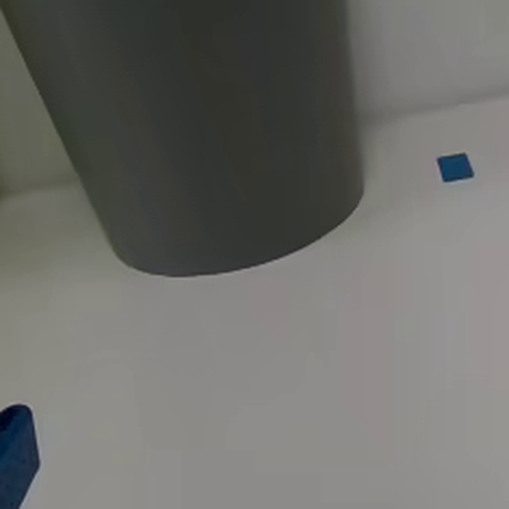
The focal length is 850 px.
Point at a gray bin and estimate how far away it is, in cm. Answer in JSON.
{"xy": [187, 22], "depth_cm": 38.8}
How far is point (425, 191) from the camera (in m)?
0.50
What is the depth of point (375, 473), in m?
0.30
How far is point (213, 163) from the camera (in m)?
0.42
